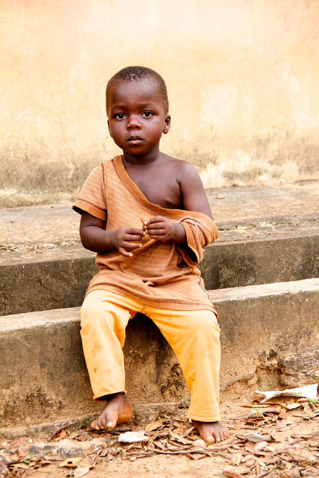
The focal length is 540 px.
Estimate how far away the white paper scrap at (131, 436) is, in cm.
217.2
